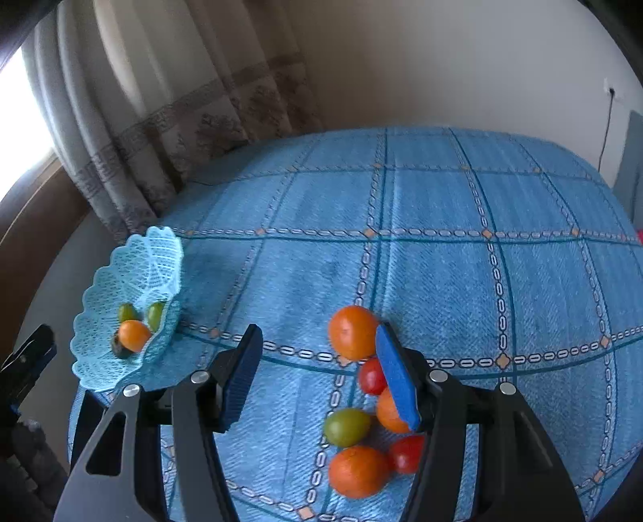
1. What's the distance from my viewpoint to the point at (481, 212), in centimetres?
22.5 cm
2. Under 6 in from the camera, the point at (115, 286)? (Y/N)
N
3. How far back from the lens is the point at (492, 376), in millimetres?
136 mm
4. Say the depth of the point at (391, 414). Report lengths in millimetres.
121 mm
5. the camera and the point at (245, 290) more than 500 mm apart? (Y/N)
N
